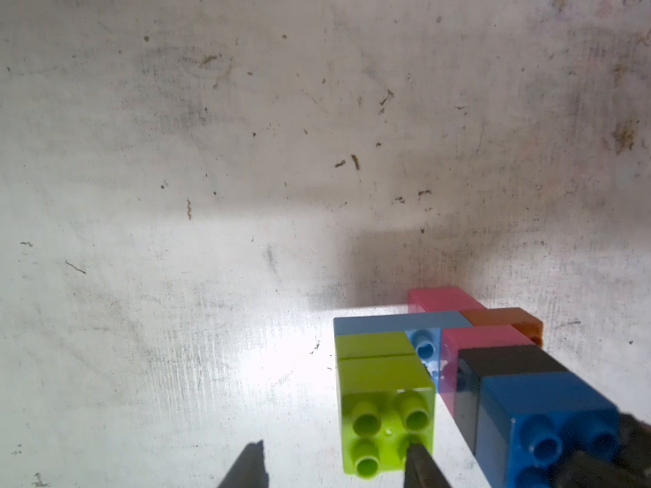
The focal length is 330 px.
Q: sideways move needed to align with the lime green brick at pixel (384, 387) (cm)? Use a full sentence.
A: With respect to the gripper tips, the lateral displacement of the lime green brick at pixel (384, 387) is 1.7 cm right.
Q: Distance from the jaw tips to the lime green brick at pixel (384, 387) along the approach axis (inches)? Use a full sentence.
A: Ignoring sideways offset, the lime green brick at pixel (384, 387) is ahead of the fingertips along the approach axis by 0.8 in.
